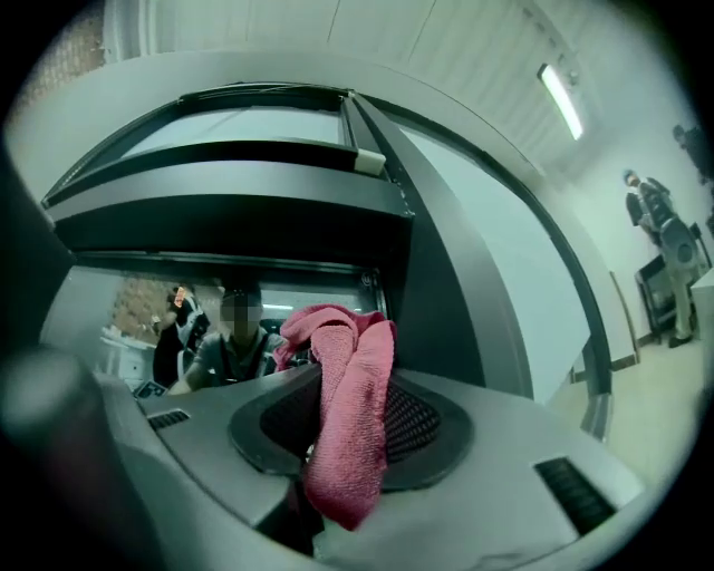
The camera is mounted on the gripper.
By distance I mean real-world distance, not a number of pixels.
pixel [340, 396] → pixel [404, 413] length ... 1.3 inches.
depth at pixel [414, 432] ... 2.3 inches.
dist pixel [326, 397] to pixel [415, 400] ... 1.9 inches.
